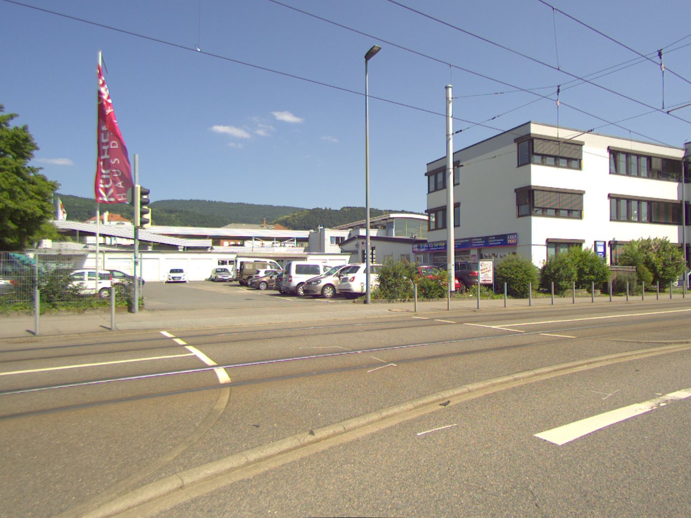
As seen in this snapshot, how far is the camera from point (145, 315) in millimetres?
11512

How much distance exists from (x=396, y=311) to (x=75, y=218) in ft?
216

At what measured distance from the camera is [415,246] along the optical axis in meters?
41.9

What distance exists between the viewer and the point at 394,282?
680 inches

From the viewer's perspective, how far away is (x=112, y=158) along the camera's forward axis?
41.6 ft

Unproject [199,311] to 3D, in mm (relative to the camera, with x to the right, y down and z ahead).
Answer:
(-4189, 1457, 12256)

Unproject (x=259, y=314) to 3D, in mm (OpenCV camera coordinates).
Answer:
(-2408, 1489, 11950)

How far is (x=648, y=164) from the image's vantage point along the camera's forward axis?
1360 inches

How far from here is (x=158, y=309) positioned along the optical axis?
1248 cm

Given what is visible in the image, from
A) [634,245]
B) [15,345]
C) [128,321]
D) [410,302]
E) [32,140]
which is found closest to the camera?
[15,345]

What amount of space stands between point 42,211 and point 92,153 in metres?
16.7

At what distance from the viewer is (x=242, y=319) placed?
11.4 m

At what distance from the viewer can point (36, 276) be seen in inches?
451

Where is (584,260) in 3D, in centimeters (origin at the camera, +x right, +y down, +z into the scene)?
(1446, 6, 2543)

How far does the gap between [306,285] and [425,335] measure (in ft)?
39.7

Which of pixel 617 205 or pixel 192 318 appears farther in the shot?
pixel 617 205

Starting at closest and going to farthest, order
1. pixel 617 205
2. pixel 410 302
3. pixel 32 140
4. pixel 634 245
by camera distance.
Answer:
pixel 410 302
pixel 32 140
pixel 634 245
pixel 617 205

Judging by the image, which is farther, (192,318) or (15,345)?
(192,318)

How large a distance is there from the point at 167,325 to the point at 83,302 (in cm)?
337

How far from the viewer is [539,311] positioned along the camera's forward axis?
13712mm

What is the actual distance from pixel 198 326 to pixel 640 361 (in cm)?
909

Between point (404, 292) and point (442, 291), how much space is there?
201 cm
